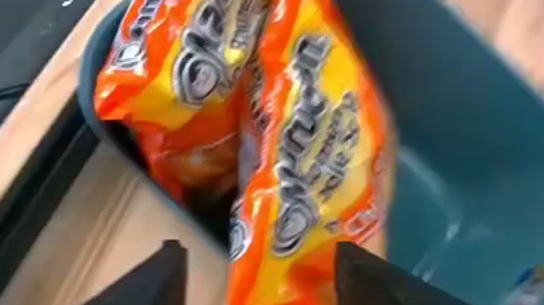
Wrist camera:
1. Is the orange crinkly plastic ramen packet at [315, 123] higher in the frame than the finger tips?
yes
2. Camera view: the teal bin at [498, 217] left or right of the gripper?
right
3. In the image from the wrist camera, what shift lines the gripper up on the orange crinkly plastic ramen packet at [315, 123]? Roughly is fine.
right 1 inch, then up 1 inch
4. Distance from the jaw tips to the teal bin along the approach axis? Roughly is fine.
4 inches
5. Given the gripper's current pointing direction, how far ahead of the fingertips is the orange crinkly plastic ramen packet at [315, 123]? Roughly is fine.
2 inches
